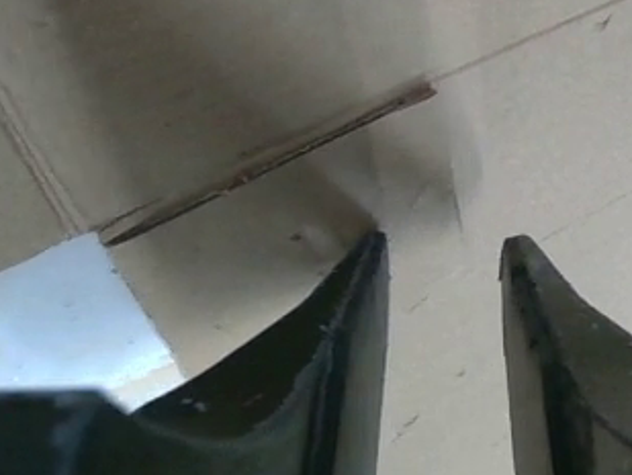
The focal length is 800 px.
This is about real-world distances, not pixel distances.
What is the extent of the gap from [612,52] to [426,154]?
42 mm

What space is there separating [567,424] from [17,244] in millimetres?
81

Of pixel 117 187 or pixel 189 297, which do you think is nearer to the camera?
pixel 117 187

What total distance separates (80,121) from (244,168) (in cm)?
2.6

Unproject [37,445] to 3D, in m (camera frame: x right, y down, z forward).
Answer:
(-0.011, 0.009, 0.037)

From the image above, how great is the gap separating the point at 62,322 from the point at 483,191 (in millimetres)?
79

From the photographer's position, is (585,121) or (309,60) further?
(585,121)

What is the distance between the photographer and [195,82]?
11.3cm

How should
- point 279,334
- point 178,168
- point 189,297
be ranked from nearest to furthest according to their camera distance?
point 279,334
point 178,168
point 189,297

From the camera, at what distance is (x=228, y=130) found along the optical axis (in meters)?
0.121

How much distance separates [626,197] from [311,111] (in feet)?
0.311

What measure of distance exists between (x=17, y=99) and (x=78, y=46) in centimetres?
1.0

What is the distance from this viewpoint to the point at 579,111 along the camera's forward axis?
15.2cm

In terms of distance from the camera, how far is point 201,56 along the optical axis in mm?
110

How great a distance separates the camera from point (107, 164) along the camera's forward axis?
0.117 m

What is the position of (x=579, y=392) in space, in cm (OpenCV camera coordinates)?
(2.6, 1.5, 7.8)

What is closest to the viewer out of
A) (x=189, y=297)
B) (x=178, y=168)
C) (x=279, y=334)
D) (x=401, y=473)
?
(x=279, y=334)

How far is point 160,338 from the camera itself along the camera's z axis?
14.7 centimetres

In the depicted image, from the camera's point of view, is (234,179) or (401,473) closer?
(234,179)

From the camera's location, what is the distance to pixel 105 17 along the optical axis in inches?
3.98

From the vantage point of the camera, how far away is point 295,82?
0.392 ft

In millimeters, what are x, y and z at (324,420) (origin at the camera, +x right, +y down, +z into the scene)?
(1, 18, 80)

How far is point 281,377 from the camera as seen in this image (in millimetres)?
88
